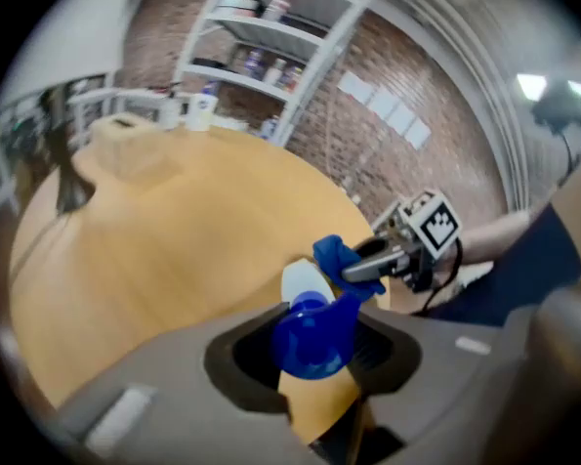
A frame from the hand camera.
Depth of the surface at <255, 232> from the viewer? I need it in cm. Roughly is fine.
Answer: 27
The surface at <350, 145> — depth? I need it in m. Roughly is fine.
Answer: 1.34
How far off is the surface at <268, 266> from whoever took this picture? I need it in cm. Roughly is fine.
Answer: 23
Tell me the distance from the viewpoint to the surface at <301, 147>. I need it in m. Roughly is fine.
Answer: 1.44
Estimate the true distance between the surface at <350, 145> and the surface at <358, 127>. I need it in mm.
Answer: 206
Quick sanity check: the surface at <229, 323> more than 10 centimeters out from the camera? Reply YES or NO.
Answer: NO
